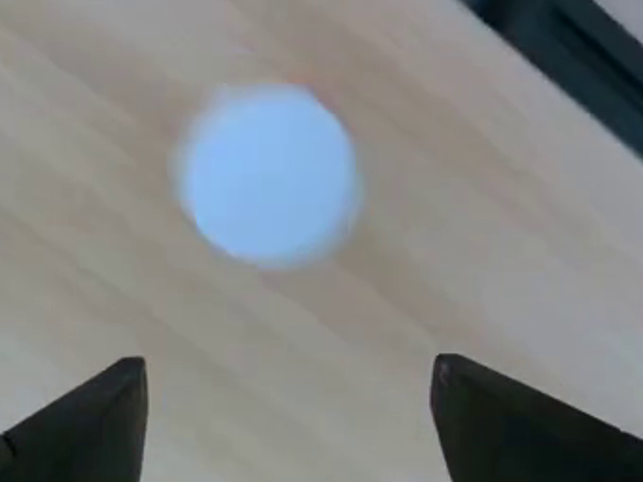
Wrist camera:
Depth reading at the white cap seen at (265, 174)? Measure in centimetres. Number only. 8.8
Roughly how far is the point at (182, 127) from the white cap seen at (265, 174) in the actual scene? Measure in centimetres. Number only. 6.9
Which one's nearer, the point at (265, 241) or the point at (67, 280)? point at (265, 241)
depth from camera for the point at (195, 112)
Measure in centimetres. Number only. 14.8
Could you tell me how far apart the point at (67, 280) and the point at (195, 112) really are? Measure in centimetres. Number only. 5.9
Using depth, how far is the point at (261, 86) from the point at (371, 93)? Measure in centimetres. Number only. 2.6
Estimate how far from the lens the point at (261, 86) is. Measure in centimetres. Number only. 14.7
